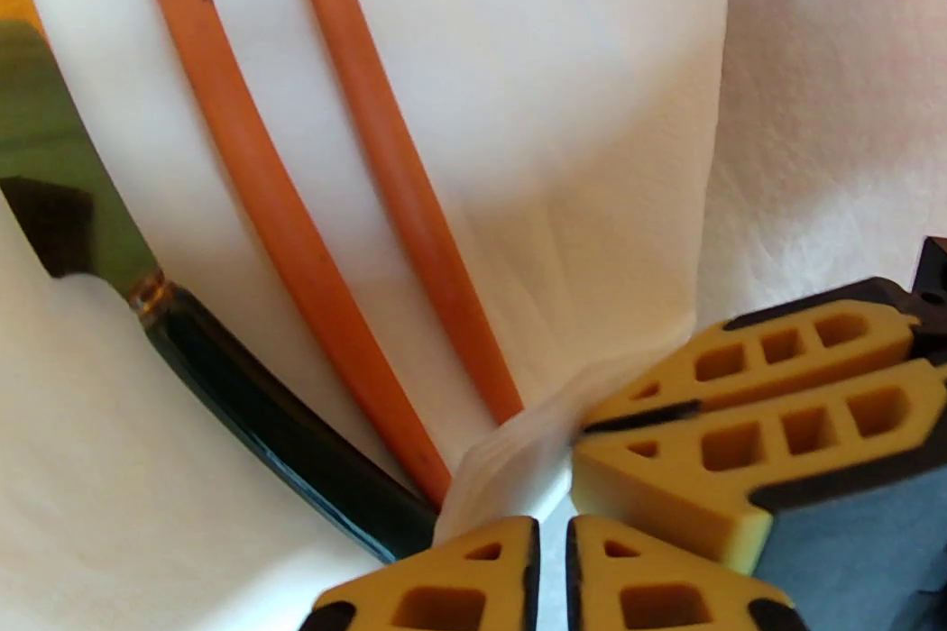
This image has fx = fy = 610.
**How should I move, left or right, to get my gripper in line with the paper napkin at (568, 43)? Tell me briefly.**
Right!

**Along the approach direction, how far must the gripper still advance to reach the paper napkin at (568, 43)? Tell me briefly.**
6.5 cm from the fingertips.

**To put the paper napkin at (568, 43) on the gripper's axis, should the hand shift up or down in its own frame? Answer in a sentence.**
The gripper should go up.

